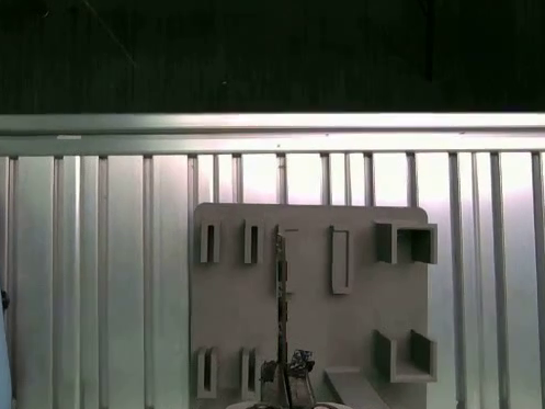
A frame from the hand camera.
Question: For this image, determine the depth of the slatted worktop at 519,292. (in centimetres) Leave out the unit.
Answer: 40.2

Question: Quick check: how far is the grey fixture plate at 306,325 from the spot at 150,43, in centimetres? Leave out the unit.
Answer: 100.3

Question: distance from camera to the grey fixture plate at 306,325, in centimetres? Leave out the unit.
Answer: 38.0

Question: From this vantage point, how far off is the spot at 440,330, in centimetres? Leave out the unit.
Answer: 39.4

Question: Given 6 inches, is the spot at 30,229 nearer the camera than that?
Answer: No.

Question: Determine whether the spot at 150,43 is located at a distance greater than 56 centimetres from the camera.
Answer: Yes.

